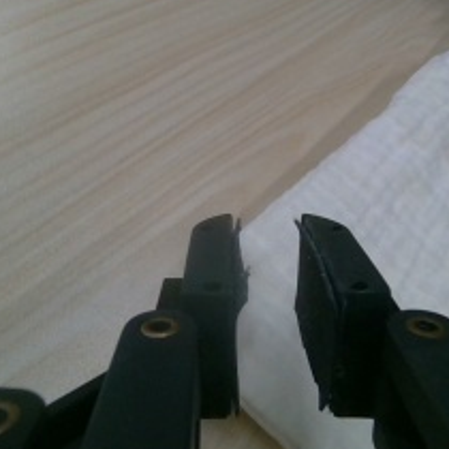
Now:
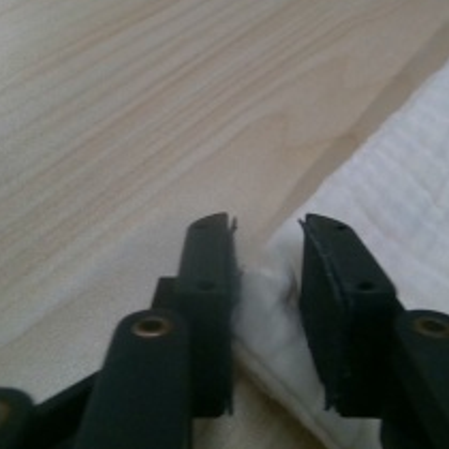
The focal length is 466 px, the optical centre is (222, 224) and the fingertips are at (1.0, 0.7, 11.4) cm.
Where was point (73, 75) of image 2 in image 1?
[57, 146]
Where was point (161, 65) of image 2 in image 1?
[137, 138]
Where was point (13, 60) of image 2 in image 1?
[3, 130]
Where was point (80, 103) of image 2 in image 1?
[62, 172]
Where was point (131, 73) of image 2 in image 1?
[110, 145]
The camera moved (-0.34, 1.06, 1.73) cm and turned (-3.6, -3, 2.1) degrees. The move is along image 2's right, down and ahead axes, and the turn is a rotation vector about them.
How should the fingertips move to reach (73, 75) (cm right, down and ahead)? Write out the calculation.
Same point in image 1: (57, 146)
Lens distortion: small
Without the rotation = (57, 146) rotated by (3.6, 3, -2.1) degrees = (79, 123)
Parallax in y = 123 - 75 = 48 px
Pixels from centre = 123 - 224 = -101 px
Depth = (focal length × move down - pixels from centre × move ahead) / parallax = (466 × 1.06 - (-101) × 1.73) / 48 = (493.96 - (-174.73)) / 48 = 668.69 / 48 = 13.9 cm
Right of the camera = (x - centre x) × depth / focal length = (73 - 222) × 13.9 / 466 = -4.4 cm
Down from the camera = (y - centre y) × depth / focal length = (75 - 224) × 13.9 / 466 = -4.4 cm
From the fingertips = (right, down, depth) - fingertips = (-4.4, -4.4, 13.9) - (1.0, 0.7, 11.4) = (-5.4, -5.1, 2.5) cm
Between the fingers? no
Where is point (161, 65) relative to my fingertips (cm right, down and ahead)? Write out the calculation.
Same point in image 1: (137, 138)
Lens distortion: small
Without the rotation = (137, 138) rotated by (3.6, 3, -2.1) degrees = (157, 111)
Parallax in y = 111 - 65 = 46 px
Pixels from centre = 111 - 224 = -113 px
Depth = (focal length × move down - pixels from centre × move ahead) / parallax = (466 × 1.06 - (-113) × 1.73) / 46 = (493.96 - (-195.49)) / 46 = 689.45 / 46 = 15.0 cm
Right of the camera = (x - centre x) × depth / focal length = (161 - 222) × 15.0 / 466 = -2.0 cm
Down from the camera = (y - centre y) × depth / focal length = (65 - 224) × 15.0 / 466 = -5.1 cm
From the fingertips = (right, down, depth) - fingertips = (-2.0, -5.1, 15.0) - (1.0, 0.7, 11.4) = (-3.0, -5.8, 3.6) cm
Between the fingers? no
